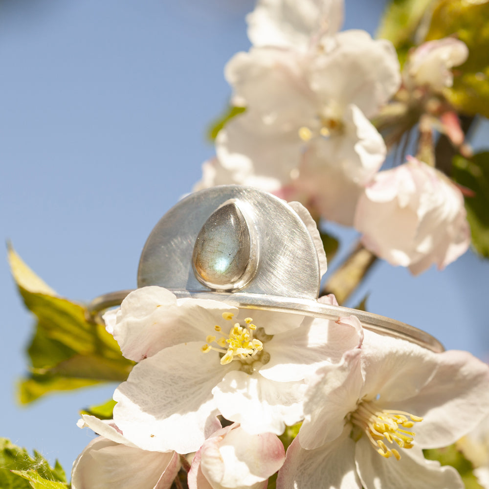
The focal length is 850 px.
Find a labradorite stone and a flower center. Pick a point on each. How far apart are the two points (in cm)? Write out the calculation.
Labradorite stone: pixel (222, 247), depth ≈ 13.1 cm
Flower center: pixel (384, 427), depth ≈ 13.0 cm
Offset across the image ≈ 3.7 cm
Depth offset = 13.1 − 13.0 = 0.1 cm
Total distance = √(offset across the image² + depth offset²) = √(3.7² + 0.1²) = 3.7 cm
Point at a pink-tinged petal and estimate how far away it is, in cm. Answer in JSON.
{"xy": [163, 321], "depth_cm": 12.9}
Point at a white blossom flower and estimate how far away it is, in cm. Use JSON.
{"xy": [215, 366], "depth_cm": 13.3}
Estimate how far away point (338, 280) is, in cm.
18.8
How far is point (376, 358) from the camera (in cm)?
12.7
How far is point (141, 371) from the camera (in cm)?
12.8
